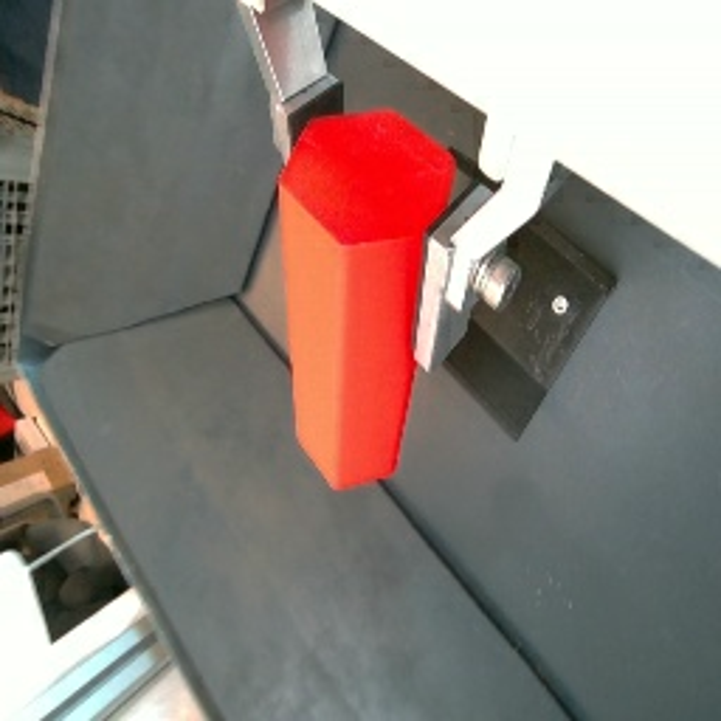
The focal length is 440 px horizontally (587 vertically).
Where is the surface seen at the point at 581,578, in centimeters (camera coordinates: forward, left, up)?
(34.1, -18.0, -12.8)

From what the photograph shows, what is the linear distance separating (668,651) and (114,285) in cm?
55.4

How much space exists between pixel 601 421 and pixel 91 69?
47.6 cm

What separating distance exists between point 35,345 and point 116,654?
0.266m

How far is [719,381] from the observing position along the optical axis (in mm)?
284

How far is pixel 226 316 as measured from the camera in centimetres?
49.0

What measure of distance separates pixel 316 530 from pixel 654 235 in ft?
1.043

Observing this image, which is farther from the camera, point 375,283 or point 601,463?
point 601,463

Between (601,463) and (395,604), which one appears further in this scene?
(395,604)

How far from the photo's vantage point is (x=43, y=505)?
1.910 m

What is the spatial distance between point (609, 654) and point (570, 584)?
47mm

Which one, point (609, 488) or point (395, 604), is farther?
point (395, 604)

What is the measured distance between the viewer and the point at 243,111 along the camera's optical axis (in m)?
0.410

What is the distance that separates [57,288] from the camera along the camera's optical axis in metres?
0.463

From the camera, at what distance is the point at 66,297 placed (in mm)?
468

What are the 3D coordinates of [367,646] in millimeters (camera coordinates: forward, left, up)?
(371, -13, -182)

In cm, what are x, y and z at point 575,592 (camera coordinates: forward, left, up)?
(34.5, -17.7, -13.8)

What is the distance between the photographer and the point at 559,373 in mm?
328

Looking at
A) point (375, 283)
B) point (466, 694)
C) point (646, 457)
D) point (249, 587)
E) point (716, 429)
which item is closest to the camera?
point (375, 283)

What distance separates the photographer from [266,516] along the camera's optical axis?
41.1 centimetres

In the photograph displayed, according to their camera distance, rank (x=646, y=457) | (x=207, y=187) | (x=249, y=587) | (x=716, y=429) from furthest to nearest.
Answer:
(x=207, y=187) → (x=249, y=587) → (x=646, y=457) → (x=716, y=429)

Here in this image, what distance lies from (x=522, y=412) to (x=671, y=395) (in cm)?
9.7

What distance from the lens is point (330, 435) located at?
0.155 meters
